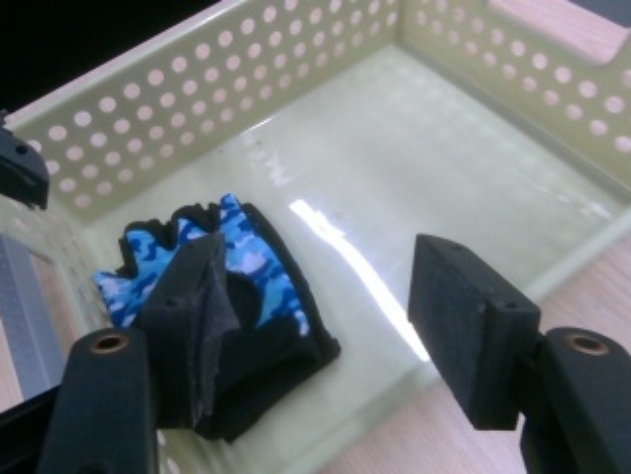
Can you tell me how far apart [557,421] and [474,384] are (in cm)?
1.4

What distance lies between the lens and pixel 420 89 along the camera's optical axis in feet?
0.95

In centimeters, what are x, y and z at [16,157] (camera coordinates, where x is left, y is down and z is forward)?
(8.7, -2.3, 11.7)

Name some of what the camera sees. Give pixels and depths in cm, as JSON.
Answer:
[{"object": "glove", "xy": [263, 263], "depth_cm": 21.4}, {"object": "basket", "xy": [257, 89], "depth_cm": 27.4}]

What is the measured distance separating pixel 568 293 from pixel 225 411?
17.2cm

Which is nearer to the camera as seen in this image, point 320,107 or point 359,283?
point 359,283

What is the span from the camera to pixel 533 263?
22.6 cm

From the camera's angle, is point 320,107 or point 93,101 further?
point 320,107

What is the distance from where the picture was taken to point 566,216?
237 millimetres

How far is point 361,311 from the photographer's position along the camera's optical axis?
22.2cm

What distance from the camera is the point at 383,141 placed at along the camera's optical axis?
0.899 feet

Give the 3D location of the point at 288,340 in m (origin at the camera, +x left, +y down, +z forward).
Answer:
(0.012, 0.045, 0.185)

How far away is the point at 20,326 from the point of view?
0.480 feet

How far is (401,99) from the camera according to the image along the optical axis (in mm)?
289

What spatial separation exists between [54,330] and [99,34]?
70.9cm

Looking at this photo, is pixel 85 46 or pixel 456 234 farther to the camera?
pixel 85 46

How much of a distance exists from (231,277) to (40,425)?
15.2cm

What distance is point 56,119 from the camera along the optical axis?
0.687 feet
